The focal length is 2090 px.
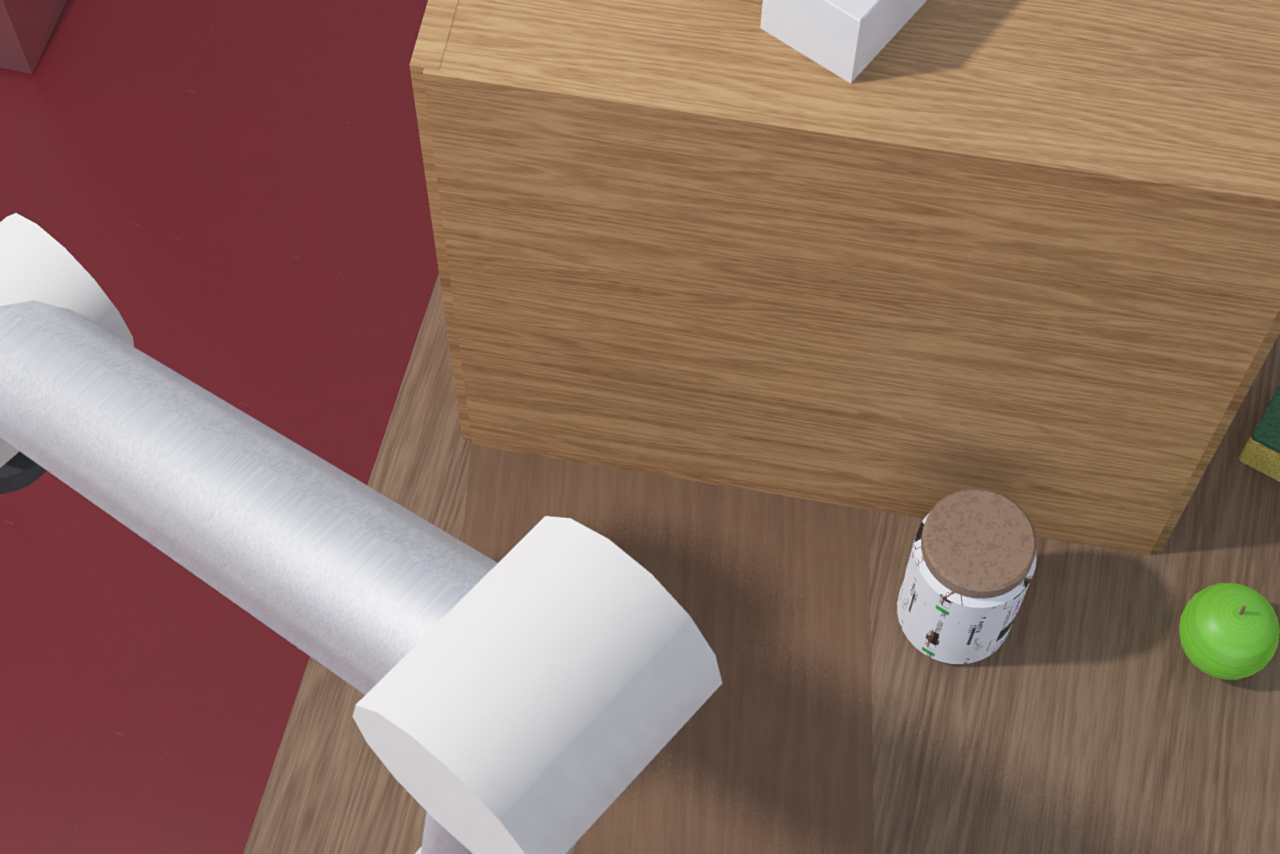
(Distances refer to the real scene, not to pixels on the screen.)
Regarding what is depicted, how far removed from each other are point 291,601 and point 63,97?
1833 mm

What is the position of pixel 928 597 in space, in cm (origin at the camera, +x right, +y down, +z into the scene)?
(18.3, 10.8, 133.2)

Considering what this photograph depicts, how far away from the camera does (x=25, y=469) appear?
1139 millimetres

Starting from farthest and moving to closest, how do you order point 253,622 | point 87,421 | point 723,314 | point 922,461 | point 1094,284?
point 253,622, point 922,461, point 723,314, point 1094,284, point 87,421

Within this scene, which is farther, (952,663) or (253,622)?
(253,622)

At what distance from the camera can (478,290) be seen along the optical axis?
4.234ft

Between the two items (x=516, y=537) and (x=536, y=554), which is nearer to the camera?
(x=536, y=554)

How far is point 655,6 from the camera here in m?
1.128

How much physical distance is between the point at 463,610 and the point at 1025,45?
538 millimetres

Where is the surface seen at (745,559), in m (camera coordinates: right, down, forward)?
(0.072, 0.091, 1.437)

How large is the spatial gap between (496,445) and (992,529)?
36.1 cm

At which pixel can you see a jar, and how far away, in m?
[967,576], 1.300 m

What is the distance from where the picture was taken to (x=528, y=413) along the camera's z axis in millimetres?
1421

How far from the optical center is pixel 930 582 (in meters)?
1.319

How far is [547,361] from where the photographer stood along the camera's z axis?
4.439 feet

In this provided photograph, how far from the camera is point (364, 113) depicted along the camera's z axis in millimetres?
2475

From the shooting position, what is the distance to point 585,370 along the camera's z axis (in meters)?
1.355

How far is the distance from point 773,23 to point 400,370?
4.119ft
